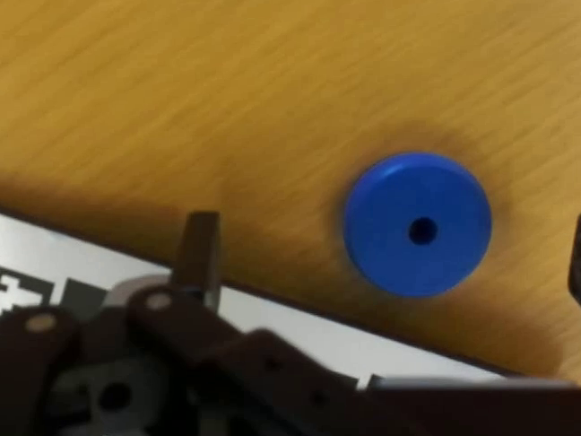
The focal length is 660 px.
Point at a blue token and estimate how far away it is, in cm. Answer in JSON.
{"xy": [418, 213], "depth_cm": 16.6}
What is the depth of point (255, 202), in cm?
17.2
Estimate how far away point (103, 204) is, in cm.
16.9
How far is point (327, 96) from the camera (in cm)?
16.6
